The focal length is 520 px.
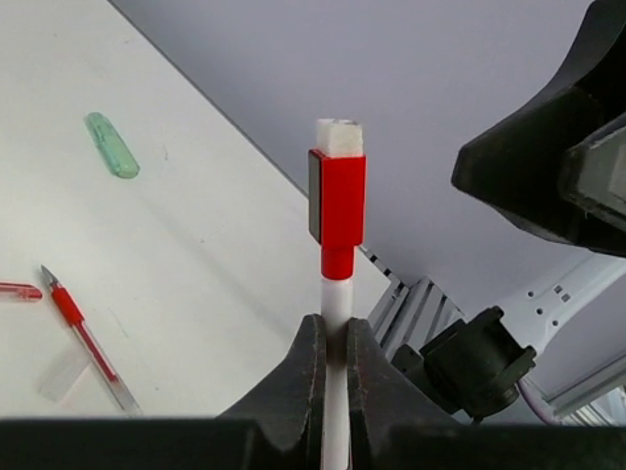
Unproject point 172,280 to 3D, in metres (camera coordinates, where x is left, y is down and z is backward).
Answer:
(0.125, 0.041, -0.469)

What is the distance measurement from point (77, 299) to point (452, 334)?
0.319m

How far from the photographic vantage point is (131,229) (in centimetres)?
48.3

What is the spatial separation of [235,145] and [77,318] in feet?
1.279

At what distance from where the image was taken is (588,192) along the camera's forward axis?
0.123 meters

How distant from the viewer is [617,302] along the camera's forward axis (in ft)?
2.319

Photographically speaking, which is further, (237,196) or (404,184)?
(404,184)

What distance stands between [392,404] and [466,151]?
0.096 metres

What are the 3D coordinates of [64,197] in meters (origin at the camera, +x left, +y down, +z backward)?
(0.213, -0.032, -0.459)

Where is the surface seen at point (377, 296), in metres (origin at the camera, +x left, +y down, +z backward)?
(-0.086, 0.083, -0.683)

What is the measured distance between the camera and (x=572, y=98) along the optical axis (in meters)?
0.177

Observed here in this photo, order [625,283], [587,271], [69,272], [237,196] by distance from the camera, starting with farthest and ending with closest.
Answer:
[625,283] > [237,196] > [587,271] > [69,272]

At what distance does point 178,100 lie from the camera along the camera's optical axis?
70.3 cm

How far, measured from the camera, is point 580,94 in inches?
7.06

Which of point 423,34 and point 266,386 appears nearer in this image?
point 266,386

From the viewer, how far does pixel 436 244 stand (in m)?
0.792

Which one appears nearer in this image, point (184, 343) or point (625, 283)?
point (184, 343)

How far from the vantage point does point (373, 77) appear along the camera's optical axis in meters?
0.754

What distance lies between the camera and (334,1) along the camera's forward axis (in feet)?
2.440

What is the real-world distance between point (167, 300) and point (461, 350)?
10.35 inches

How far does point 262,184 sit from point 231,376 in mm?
318

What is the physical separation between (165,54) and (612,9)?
2.559ft

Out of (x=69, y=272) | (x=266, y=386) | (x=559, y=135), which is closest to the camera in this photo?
(x=266, y=386)
